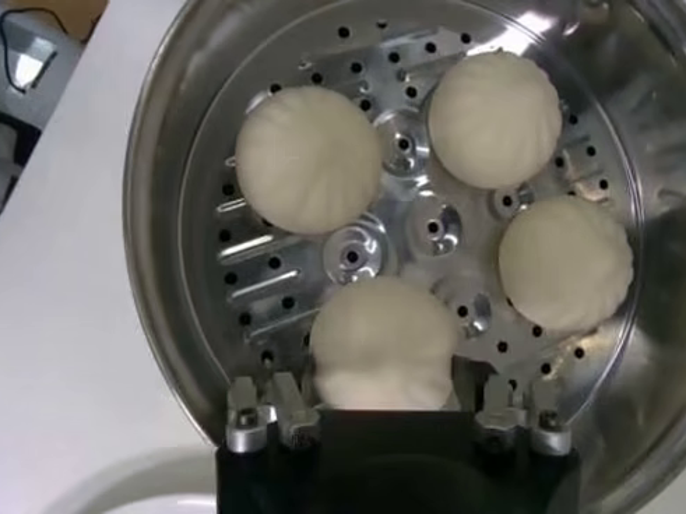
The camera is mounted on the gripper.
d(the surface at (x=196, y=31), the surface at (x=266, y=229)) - 10.1 centimetres.
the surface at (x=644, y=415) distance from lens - 23.7 centimetres.
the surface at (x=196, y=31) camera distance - 20.8 centimetres.
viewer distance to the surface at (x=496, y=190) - 26.7 centimetres.
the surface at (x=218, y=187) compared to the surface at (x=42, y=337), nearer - The surface at (x=218, y=187).
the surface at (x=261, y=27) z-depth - 24.1 centimetres.
